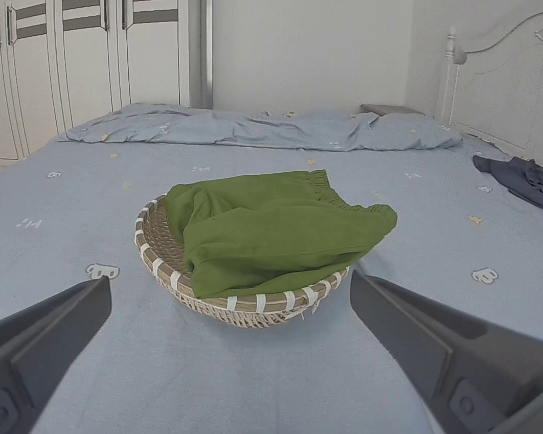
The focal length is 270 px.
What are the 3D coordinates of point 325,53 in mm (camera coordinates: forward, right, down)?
(1662, 424, -1143)

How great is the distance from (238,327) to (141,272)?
0.529 feet

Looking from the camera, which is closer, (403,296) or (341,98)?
(403,296)

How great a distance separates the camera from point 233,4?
1.39 meters

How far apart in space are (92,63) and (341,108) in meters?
1.73

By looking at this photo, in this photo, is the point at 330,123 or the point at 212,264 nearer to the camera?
the point at 212,264

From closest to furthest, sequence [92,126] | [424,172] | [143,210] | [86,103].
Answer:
[143,210], [424,172], [92,126], [86,103]

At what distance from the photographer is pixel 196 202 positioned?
0.31 metres

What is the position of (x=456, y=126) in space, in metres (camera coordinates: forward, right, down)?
(1.349, 1.106, -0.464)

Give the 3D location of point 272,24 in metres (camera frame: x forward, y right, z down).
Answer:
(1.508, 0.046, -1.300)

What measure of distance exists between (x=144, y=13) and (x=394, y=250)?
1.45 metres

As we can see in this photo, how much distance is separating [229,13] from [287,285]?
6.083 ft

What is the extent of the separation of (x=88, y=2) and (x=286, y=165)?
136.7cm

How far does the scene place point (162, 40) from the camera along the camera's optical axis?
1067 millimetres

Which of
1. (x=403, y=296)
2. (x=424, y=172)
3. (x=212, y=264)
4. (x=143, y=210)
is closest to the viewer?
(x=403, y=296)

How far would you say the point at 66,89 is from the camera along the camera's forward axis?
111.2cm

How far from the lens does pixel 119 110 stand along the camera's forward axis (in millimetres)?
1113

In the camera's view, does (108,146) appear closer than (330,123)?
Yes

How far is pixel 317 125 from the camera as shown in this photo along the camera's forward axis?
95.5 cm

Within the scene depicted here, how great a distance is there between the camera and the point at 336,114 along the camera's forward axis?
111.2 cm

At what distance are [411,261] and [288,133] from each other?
0.62m

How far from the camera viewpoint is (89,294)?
77 millimetres

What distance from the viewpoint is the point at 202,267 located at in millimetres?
232
